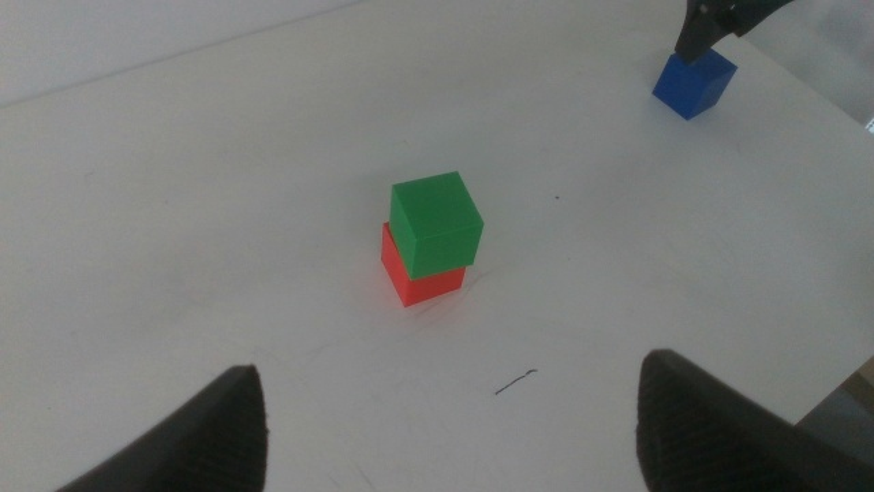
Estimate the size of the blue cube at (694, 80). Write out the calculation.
Real size: about 6.5 cm
Edges: (668, 62), (718, 98)
Size in the image = sqrt((718 - 668)^2 + (98 - 62)^2) = 62 px
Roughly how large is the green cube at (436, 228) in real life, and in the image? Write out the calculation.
Real size: about 6.9 cm
Edges: (423, 178), (448, 269)
Size in the image = sqrt((448 - 423)^2 + (269 - 178)^2) = 94 px
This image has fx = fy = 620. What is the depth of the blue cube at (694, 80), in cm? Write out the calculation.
Distance = focal length * real size / size in the image = 620 * 6.5 / 62 = 65.0 cm
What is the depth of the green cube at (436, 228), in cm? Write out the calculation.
Distance = focal length * real size / size in the image = 620 * 6.9 / 94 = 45.5 cm
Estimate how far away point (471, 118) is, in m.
0.658
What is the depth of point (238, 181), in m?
0.566
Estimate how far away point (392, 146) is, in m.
0.622
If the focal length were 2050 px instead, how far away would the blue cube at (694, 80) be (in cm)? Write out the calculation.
Distance = focal length * real size / size in the image = 2050 * 6.5 / 62 = 214.9 cm
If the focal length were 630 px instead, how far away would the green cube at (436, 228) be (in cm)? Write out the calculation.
Distance = focal length * real size / size in the image = 630 * 6.9 / 94 = 46.2 cm
